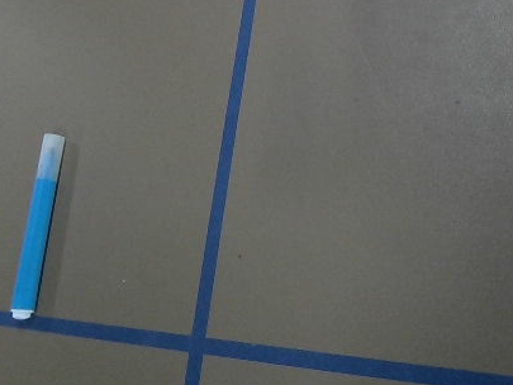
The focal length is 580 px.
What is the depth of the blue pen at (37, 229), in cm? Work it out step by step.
Real size: about 13.4 cm
Endpoints: (21, 320), (55, 134)
Apparent size = sqrt((55 - 21)^2 + (320 - 134)^2) = 189 px
Depth = focal length * real size / apparent size = 580 * 13.4 / 189 = 41.1 cm
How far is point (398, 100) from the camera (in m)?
0.391
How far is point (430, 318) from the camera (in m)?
0.343
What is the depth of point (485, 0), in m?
0.398
